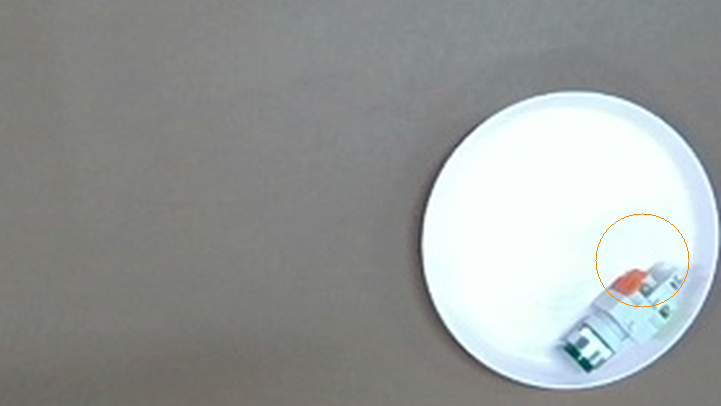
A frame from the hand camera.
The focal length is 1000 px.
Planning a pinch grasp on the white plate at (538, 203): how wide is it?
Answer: 7.4 in
